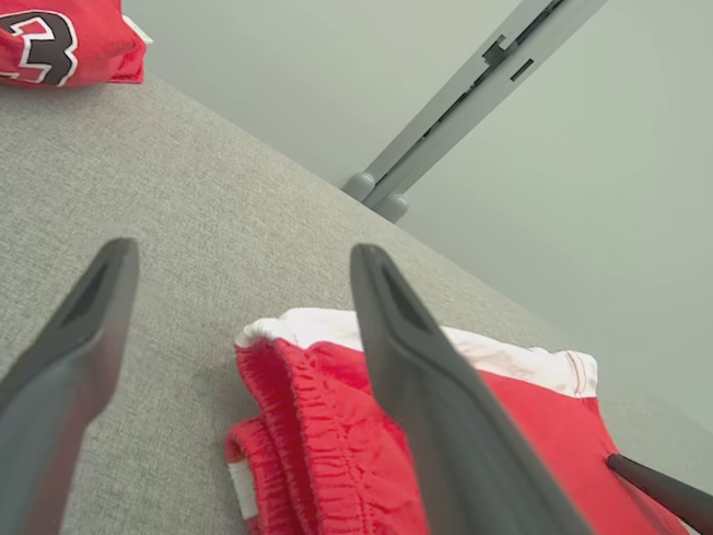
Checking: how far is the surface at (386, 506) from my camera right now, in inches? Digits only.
7.4
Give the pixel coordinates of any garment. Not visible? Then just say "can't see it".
(293, 425)
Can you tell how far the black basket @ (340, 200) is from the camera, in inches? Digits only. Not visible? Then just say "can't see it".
can't see it
